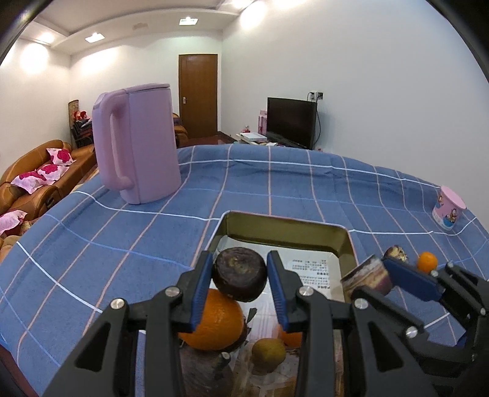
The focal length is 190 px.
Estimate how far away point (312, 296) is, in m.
0.07
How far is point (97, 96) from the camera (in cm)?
252.6
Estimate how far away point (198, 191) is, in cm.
35.2
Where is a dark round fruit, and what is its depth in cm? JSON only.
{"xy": [238, 269], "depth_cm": 10.9}
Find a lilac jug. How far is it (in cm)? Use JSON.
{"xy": [133, 120], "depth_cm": 23.9}
